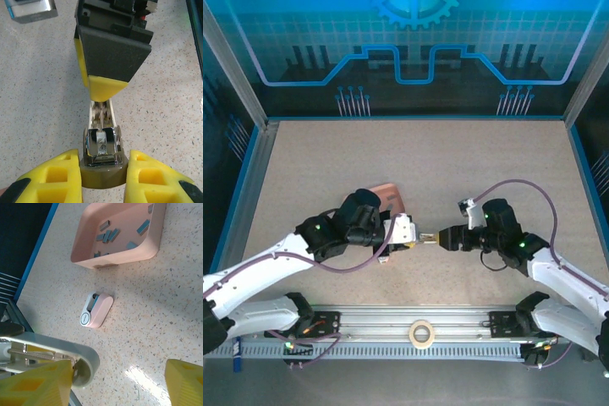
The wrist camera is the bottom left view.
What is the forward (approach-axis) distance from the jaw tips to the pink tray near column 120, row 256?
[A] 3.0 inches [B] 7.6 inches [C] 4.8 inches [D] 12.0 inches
B
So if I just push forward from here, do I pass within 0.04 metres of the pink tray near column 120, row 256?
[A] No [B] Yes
B
